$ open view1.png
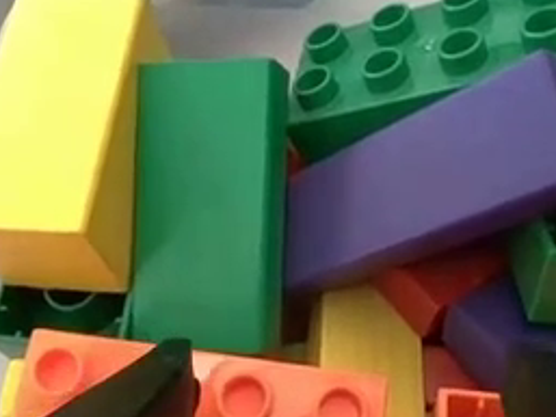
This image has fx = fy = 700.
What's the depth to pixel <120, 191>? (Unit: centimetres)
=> roughly 14.2 cm
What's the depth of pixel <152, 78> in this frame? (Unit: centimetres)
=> roughly 15.2 cm
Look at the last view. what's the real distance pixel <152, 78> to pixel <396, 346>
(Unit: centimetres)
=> roughly 8.0 cm
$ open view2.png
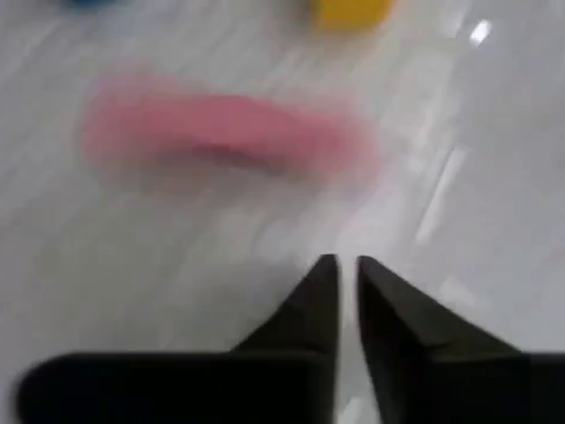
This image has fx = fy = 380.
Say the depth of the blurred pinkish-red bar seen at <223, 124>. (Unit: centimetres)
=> roughly 14.3 cm
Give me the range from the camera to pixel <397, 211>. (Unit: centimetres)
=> roughly 14.3 cm
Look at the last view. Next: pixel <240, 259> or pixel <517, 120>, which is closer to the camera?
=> pixel <240, 259>
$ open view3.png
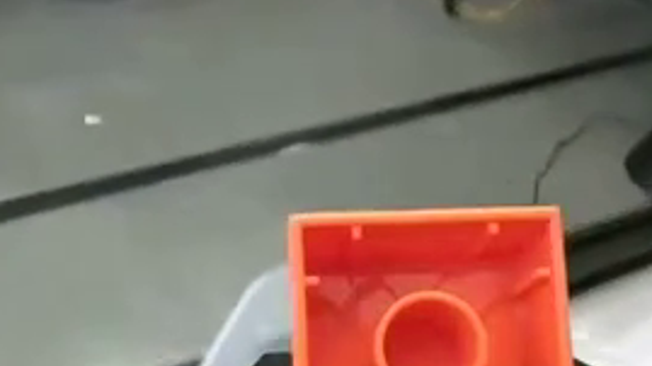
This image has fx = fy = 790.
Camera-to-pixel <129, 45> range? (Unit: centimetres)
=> roughly 235.7 cm
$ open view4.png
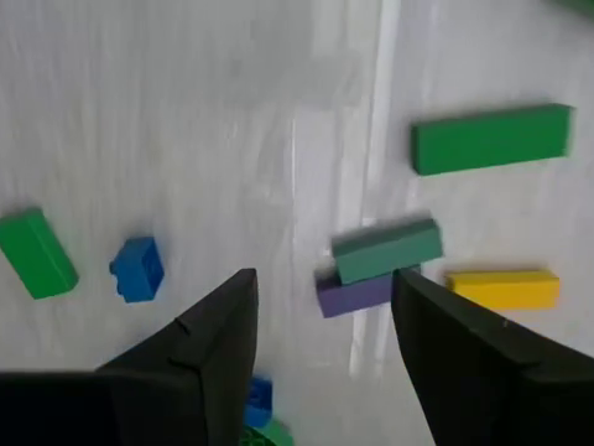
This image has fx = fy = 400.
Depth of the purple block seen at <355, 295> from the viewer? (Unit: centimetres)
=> roughly 28.5 cm
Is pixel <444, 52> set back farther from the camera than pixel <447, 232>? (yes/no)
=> no
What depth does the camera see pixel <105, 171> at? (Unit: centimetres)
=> roughly 25.6 cm
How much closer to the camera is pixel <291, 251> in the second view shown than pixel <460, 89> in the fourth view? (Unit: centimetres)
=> 11.0 cm
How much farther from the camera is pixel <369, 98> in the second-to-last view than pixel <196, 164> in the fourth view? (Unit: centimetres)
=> 197.1 cm
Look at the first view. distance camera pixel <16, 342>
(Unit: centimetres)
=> roughly 15.0 cm
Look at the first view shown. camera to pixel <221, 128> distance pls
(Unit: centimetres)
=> roughly 14.7 cm
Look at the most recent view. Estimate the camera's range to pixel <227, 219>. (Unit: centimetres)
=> roughly 27.4 cm
